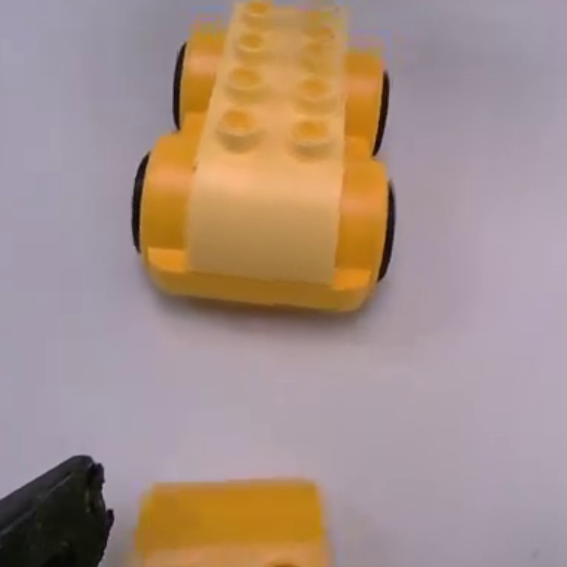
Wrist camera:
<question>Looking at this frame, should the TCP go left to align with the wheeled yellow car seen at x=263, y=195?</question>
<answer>yes</answer>
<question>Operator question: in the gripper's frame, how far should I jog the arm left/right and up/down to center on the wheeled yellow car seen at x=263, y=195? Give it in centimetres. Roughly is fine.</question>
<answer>It's 2 cm left and 3 cm up.</answer>
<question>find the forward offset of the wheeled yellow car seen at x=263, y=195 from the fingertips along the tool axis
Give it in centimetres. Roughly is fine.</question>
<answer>5 cm in the pointing direction.</answer>
